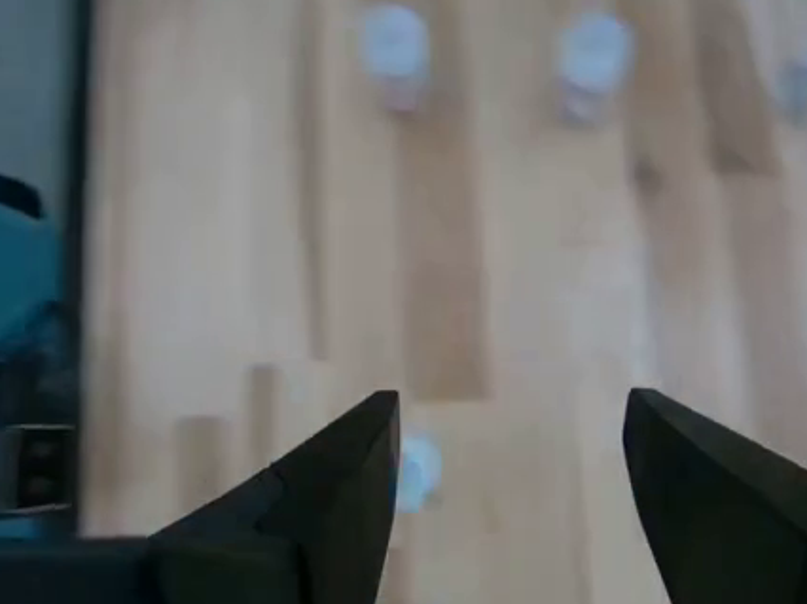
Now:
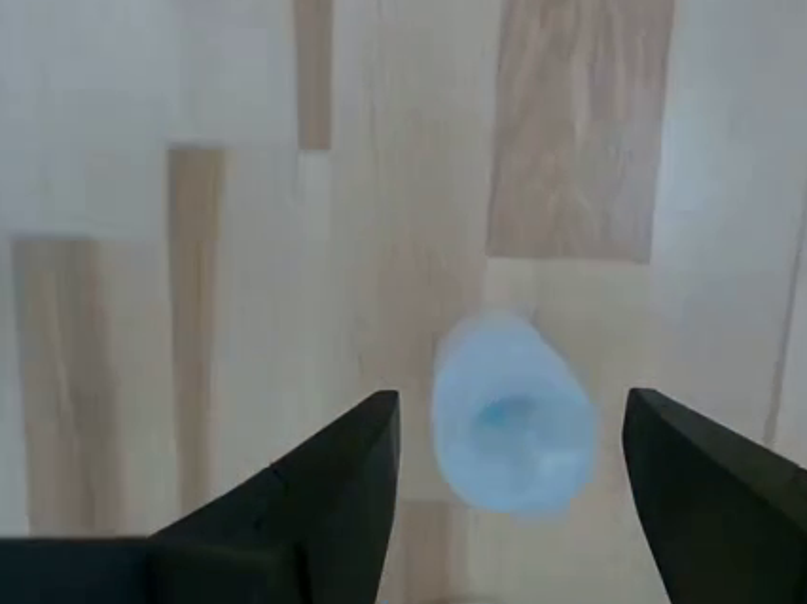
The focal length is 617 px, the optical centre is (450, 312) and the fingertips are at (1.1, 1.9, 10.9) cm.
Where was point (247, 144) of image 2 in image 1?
[286, 361]
